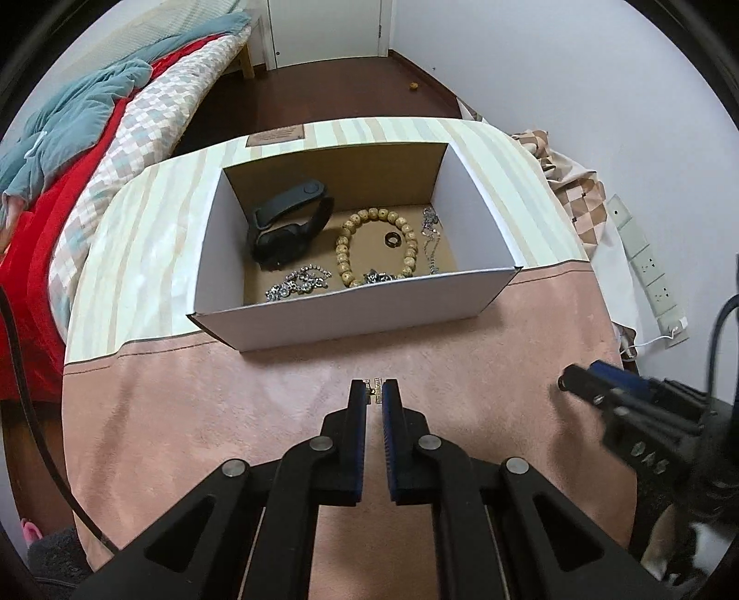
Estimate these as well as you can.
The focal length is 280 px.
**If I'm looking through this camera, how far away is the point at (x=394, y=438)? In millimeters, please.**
about 76 mm

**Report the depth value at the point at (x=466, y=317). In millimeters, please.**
about 202 mm

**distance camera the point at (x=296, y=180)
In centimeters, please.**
about 19.4 cm

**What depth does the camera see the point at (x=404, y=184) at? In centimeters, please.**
about 22.0 cm

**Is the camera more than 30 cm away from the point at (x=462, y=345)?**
no

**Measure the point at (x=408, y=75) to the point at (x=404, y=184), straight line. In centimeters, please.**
about 182.9 cm

